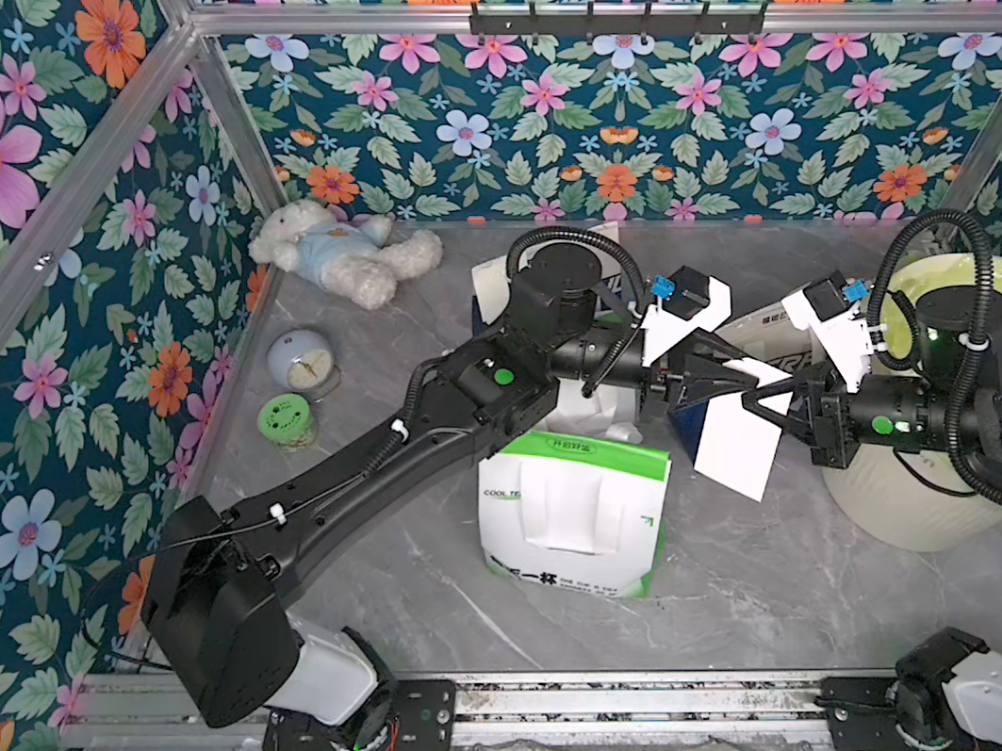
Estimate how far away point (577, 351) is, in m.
0.59
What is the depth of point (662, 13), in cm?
94.4
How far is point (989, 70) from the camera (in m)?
1.03
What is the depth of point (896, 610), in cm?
83.2
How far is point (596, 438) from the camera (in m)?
0.69
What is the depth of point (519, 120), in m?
1.10
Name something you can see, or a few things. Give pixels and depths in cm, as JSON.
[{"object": "white blue plush bear", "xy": [348, 257], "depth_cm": 106.8}, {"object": "aluminium base rail", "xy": [521, 723], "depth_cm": 76.2}]
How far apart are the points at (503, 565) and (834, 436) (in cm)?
44.3
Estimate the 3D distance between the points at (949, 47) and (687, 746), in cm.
97.9
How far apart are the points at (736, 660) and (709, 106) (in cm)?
77.2
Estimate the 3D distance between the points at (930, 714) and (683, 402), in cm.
39.3
